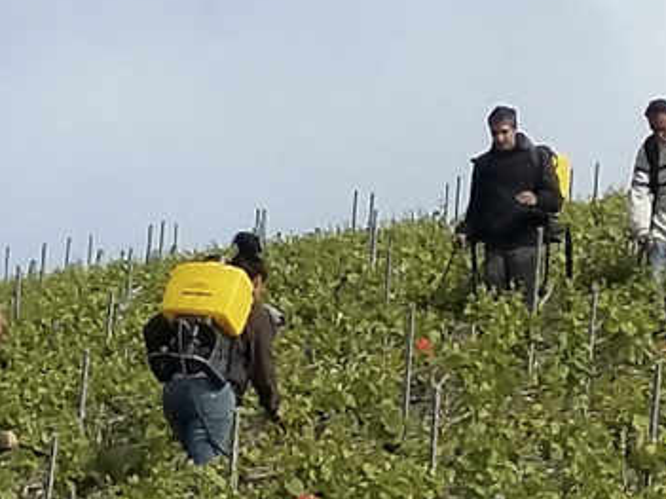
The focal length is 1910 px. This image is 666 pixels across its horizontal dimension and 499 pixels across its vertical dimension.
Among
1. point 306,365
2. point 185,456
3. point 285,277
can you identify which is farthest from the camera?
point 285,277

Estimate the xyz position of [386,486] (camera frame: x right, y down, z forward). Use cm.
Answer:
(26, 119, 961)

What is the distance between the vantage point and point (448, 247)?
16.6 metres

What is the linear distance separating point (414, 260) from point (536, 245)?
112 inches

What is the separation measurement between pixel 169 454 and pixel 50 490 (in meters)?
1.11

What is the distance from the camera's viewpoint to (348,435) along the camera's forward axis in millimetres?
11284

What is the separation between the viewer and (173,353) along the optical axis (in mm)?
10110

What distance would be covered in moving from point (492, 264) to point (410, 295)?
3.83 ft

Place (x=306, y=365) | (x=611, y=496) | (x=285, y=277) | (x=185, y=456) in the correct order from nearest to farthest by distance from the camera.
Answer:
(x=611, y=496)
(x=185, y=456)
(x=306, y=365)
(x=285, y=277)

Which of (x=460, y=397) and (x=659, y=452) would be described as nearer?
(x=659, y=452)

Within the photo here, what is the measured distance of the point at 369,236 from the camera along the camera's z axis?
17.6 metres

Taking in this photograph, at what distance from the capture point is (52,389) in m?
13.5

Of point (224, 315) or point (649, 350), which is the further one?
point (649, 350)

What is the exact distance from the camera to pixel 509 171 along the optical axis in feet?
42.3

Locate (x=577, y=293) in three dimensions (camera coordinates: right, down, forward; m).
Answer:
(1.77, 0.32, 14.01)

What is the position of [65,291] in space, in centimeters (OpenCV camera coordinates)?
(-250, 39, 1778)

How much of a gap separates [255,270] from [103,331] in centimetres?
533

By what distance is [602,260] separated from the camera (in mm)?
14798

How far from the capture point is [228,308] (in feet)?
33.0

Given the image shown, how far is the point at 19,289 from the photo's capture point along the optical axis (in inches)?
703

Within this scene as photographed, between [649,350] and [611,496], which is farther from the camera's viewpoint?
[649,350]

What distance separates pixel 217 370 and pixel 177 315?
14.3 inches

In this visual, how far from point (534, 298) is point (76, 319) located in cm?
463
